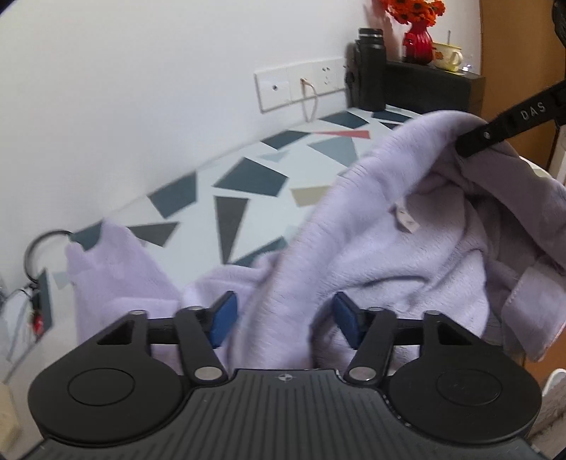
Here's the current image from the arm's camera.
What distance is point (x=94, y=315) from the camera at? 22.7 cm
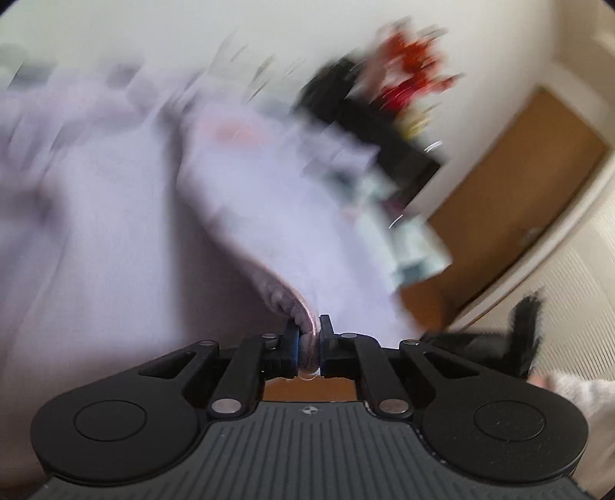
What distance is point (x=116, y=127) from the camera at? 23.6 cm
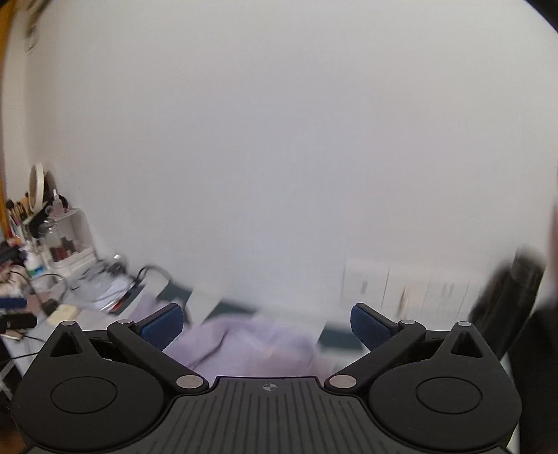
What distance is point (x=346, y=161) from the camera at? 41.1 cm
